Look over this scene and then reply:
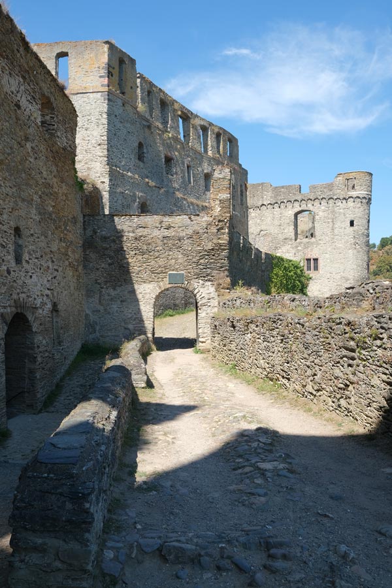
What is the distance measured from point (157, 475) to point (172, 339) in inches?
620

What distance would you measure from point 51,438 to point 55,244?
10103 millimetres

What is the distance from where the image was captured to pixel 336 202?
38.1 meters

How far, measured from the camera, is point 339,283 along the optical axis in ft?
124

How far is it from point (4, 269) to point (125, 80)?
68.0 ft

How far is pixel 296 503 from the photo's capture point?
462cm

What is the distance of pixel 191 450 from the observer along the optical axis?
259 inches

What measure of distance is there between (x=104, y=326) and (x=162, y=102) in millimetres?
18446

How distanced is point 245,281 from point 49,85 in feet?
39.8

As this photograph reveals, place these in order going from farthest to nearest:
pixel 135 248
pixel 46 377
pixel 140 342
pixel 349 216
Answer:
pixel 349 216 → pixel 135 248 → pixel 140 342 → pixel 46 377

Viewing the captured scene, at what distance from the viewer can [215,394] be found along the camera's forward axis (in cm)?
1008

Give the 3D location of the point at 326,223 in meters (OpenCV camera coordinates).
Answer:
(10.69, -5.79, 38.34)

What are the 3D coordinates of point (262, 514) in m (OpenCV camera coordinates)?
(0.63, 2.09, 4.45)

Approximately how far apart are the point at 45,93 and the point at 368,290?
9.62 m

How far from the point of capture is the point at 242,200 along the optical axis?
130 ft

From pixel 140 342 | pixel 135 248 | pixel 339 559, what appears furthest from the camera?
pixel 135 248

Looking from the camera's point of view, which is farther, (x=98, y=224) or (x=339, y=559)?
(x=98, y=224)

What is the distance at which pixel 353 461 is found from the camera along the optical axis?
5684 mm

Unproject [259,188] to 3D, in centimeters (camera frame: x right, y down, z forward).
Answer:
(551, -913, 4062)

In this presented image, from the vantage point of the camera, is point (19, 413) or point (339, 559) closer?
point (339, 559)

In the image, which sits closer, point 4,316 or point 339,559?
point 339,559

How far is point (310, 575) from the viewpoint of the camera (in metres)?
3.44

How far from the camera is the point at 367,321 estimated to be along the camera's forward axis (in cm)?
684
